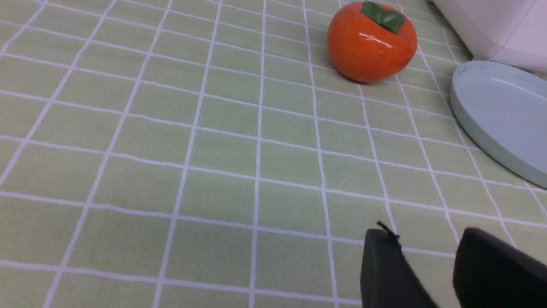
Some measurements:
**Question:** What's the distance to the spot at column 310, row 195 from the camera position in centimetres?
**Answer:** Around 25.4 cm.

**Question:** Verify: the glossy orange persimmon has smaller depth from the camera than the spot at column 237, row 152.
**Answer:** No.

